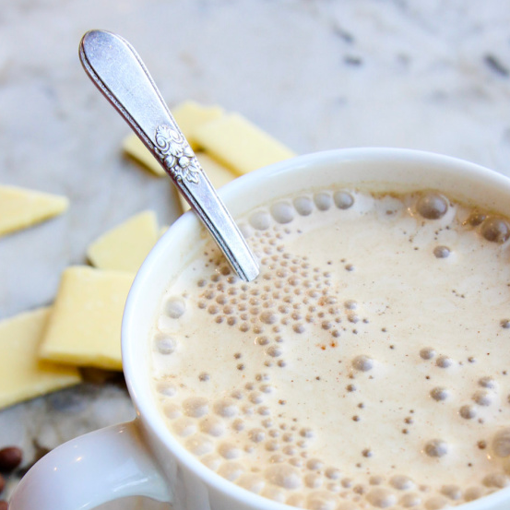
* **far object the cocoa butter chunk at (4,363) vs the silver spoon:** The cocoa butter chunk.
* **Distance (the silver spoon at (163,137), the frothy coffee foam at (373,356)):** 61 millimeters.
